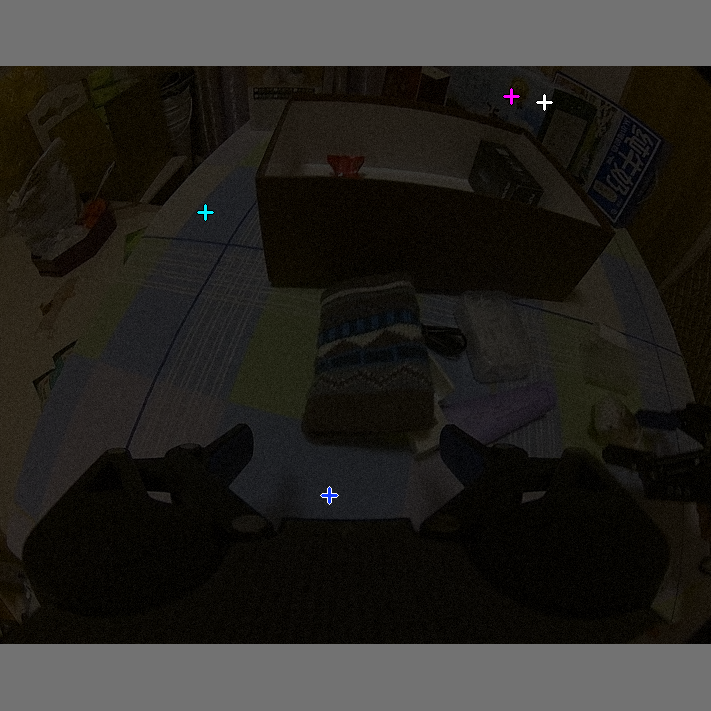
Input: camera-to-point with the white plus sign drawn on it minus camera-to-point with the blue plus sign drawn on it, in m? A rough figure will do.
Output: 0.11 m.
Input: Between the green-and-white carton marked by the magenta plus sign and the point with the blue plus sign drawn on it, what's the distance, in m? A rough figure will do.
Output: 0.61 m.
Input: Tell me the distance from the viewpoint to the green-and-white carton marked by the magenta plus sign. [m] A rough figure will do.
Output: 0.38 m.
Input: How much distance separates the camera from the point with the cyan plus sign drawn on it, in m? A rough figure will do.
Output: 0.37 m.
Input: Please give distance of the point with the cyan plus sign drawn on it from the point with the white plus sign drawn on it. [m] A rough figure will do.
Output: 0.52 m.
